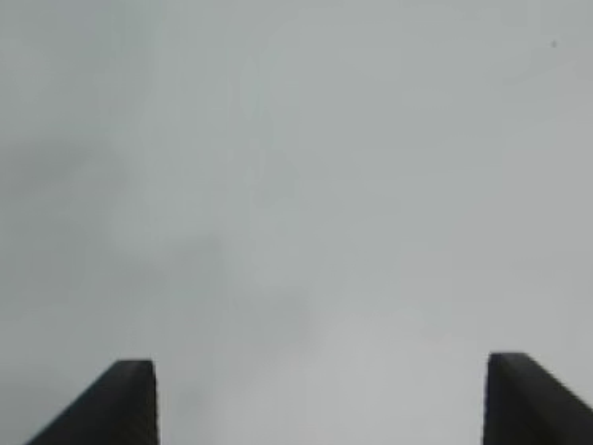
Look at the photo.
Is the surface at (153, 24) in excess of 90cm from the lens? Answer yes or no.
No
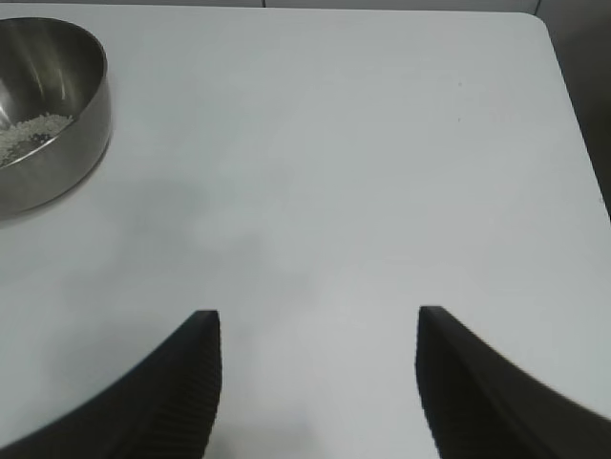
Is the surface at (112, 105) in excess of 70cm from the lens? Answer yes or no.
No
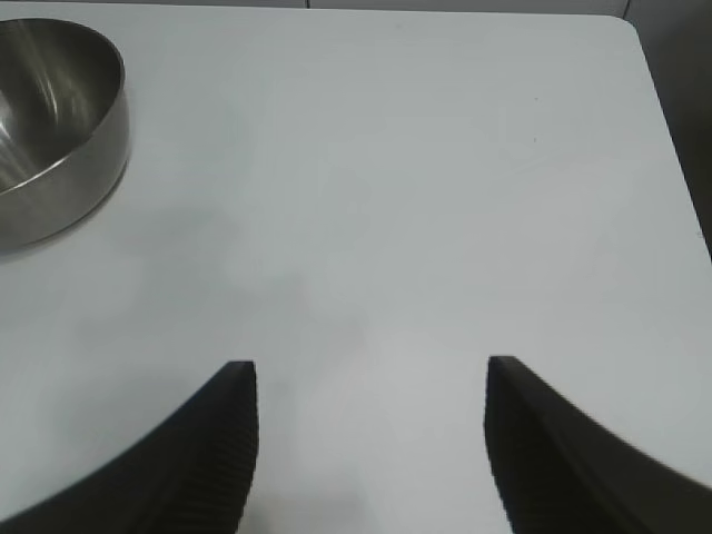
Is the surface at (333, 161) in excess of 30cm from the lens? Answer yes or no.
Yes
